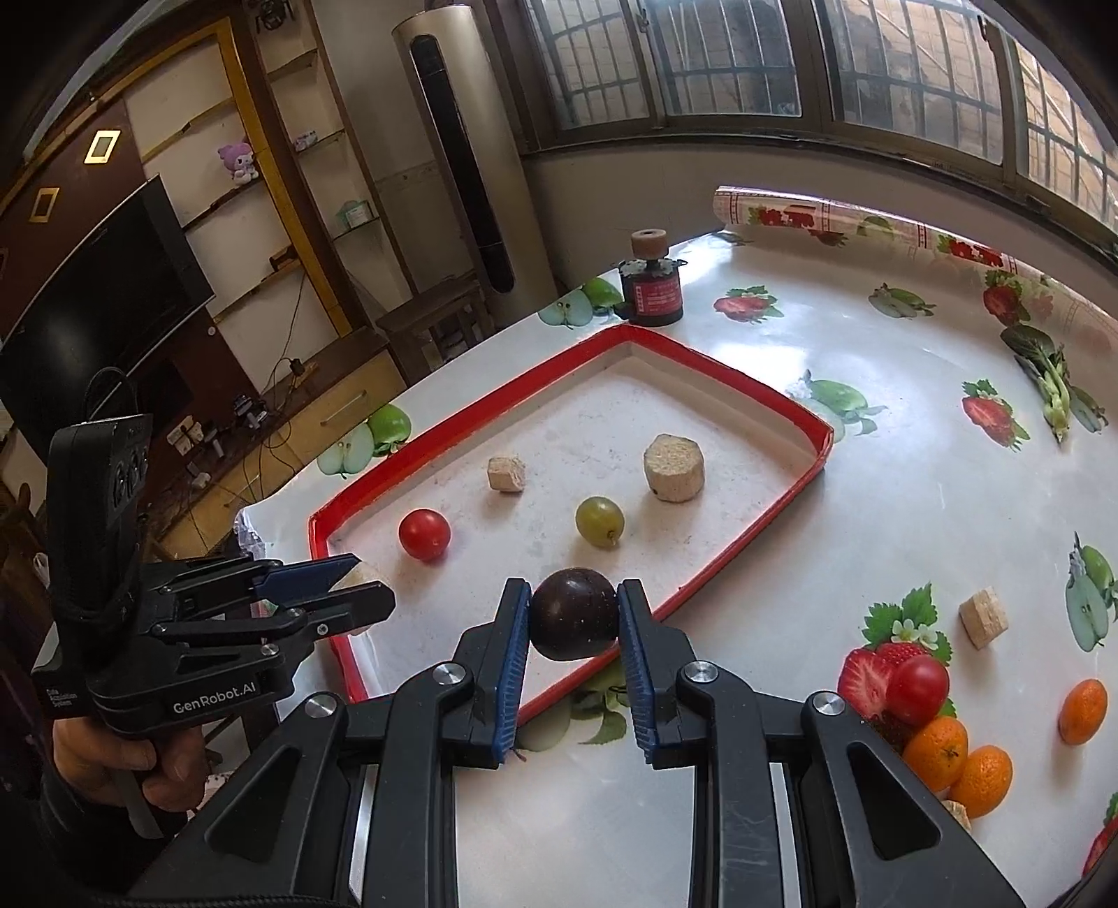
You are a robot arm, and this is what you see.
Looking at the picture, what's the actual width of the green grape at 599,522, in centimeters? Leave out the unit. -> 2.7
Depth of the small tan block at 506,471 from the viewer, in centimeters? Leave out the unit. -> 26.6
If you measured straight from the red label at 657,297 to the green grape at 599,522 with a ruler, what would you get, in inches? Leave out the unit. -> 9.8
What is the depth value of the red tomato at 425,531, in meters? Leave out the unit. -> 0.242
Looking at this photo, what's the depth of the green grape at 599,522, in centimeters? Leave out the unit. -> 22.4
